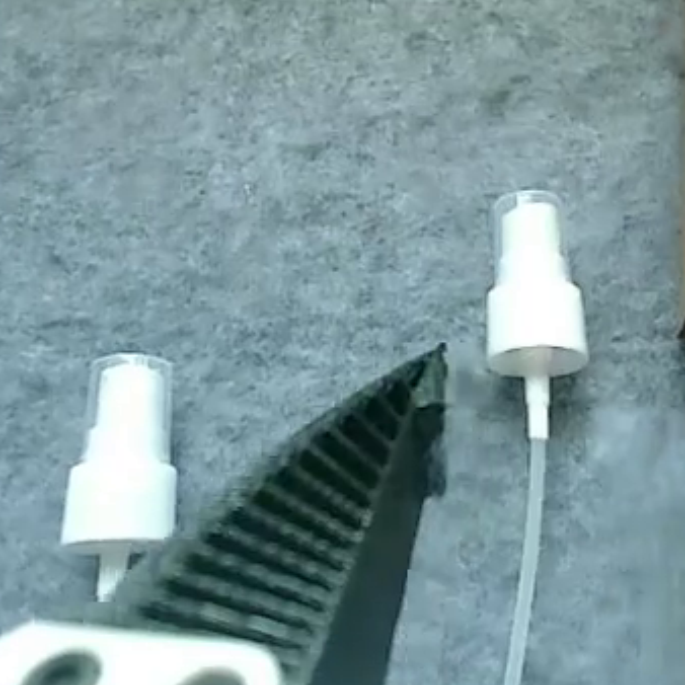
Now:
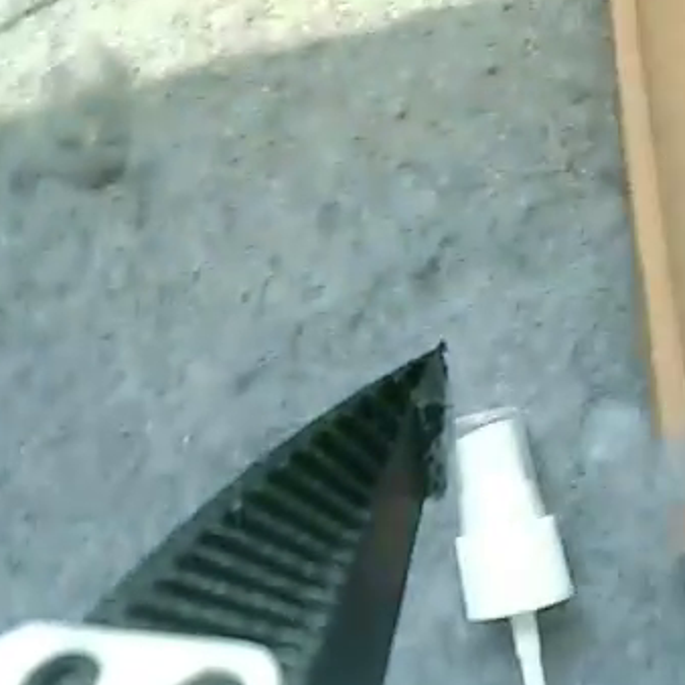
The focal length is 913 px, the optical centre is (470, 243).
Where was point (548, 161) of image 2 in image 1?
[618, 38]
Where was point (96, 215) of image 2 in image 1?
[207, 0]
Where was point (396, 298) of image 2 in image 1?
[464, 114]
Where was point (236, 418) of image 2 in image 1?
[297, 180]
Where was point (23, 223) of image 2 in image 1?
out of view
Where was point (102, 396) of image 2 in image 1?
[176, 140]
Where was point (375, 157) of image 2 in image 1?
[468, 5]
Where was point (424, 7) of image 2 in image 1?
out of view
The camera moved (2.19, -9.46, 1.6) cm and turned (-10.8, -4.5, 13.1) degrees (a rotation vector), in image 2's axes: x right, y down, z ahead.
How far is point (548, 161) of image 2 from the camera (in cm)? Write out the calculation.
Match in image 1: (618, 38)
Lens distortion: small
With the camera's turn undone = (618, 38) rotated by (10.8, 4.5, -13.1) degrees = (629, -196)
Parallax in y = -196 − 161 = -357 px
Pixels from centre = -196 − 243 = -439 px
Depth = (focal length × move down − pixels from centre × move ahead) / parallax = (913 × (-9.46) − (-439) × 1.6) / (-357) = (-8636.98 − (-702.4)) / (-357) = -7934.58 / (-357) = 22.2 cm
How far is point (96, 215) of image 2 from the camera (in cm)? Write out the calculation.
Match in image 1: (207, 0)
Lens distortion: small
With the camera's turn undone = (207, 0) rotated by (10.8, 4.5, -13.1) degrees = (199, -124)
Parallax in y = -124 − 215 = -339 px
Pixels from centre = -124 − 243 = -367 px
Depth = (focal length × move down − pixels from centre × move ahead) / parallax = (913 × (-9.46) − (-367) × 1.6) / (-339) = (-8636.98 − (-587.2)) / (-339) = -8049.78 / (-339) = 23.7 cm
